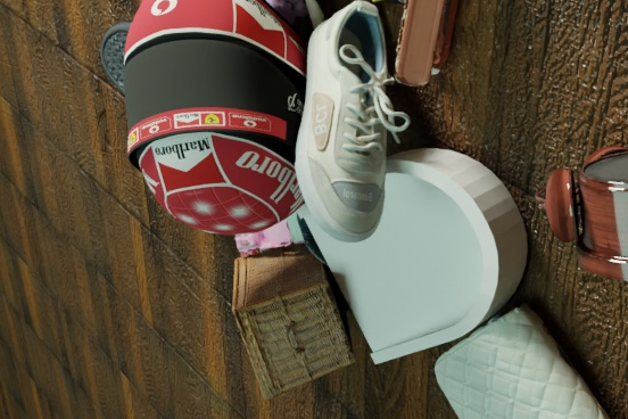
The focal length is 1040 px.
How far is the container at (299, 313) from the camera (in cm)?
123.4
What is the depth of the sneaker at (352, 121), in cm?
100.8
